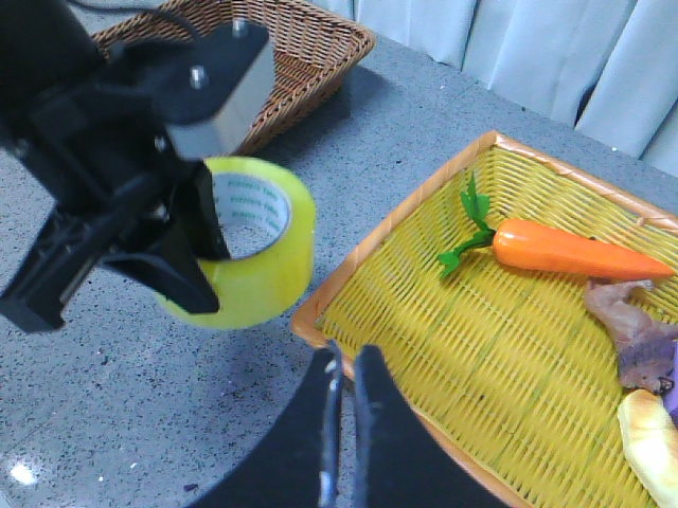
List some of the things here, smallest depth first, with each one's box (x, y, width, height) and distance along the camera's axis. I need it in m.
yellow wooden tray: [292, 132, 386, 376], 0.397 m
orange toy carrot: [439, 177, 236, 103], 0.433 m
brown wicker basket: [94, 0, 282, 155], 0.636 m

